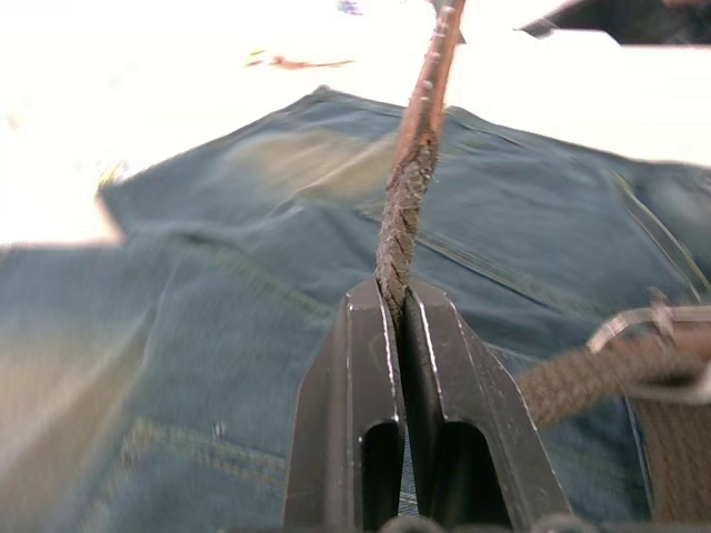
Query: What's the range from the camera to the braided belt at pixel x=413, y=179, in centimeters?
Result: 8.9
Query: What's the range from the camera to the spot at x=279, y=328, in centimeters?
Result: 22.8
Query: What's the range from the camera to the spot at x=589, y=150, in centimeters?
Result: 33.0
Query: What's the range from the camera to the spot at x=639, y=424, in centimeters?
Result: 16.2
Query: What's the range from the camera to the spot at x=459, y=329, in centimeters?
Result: 7.4
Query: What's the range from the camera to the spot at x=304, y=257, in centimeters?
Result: 26.3
